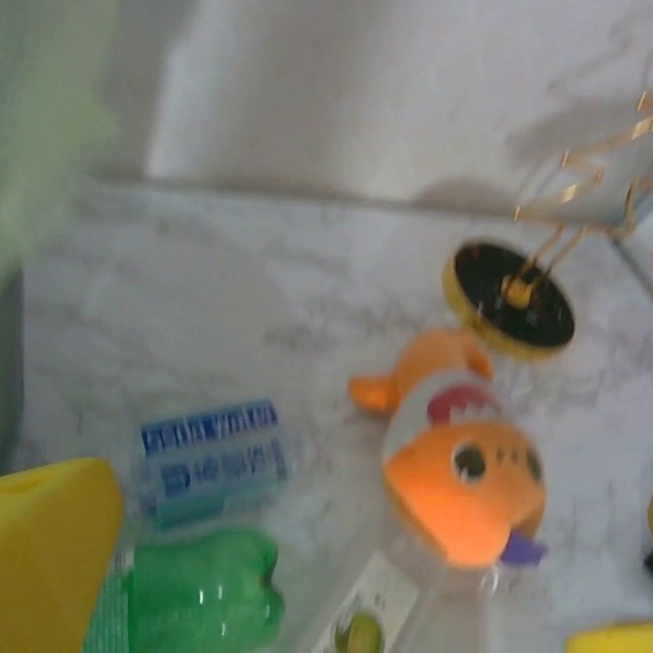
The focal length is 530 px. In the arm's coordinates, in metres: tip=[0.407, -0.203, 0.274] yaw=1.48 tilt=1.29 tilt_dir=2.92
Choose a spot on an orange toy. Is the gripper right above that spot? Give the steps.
Orange toy: pixel (460, 465)
Where the gripper would land: below the picture
Offset right in the picture ≈ 0.121 m
Offset up in the picture ≈ 0.109 m
Picture right, in the arm's axes = (cos(yaw), sin(yaw)) = (cos(1.48), sin(1.48)) = (0.091, 0.996)
Picture up, in the arm's axes = (-sin(yaw), cos(yaw)) = (-0.996, 0.091)
Move = offset right × picture right + offset up × picture up = 0.121 × (0.091, 0.996) + 0.109 × (-0.996, 0.091) = (-0.098, 0.130) m
New position = tip + move = (0.407, -0.203) + (-0.098, 0.130) = (0.309, -0.073) m
Distance to move = √((-0.098)² + 0.130²) = 0.163 m
Lined up (within 0.02 m)? 0.163 ≥ 0.02, so no
